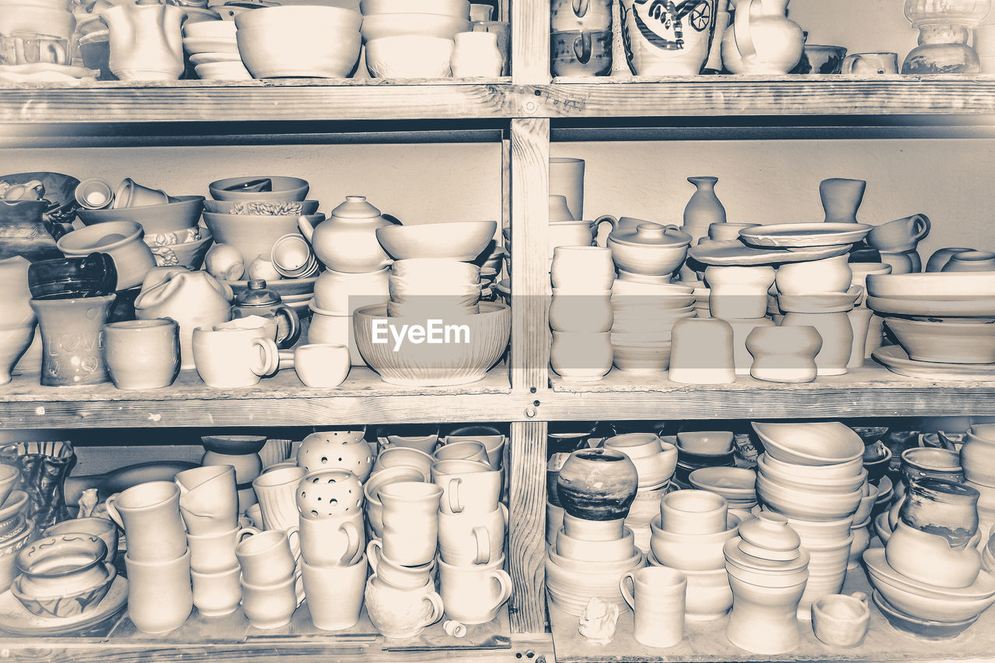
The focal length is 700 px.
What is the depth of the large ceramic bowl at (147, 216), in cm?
155.1
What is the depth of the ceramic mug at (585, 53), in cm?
133.7
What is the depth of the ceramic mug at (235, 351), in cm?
135.0
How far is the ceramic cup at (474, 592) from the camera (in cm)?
141.0
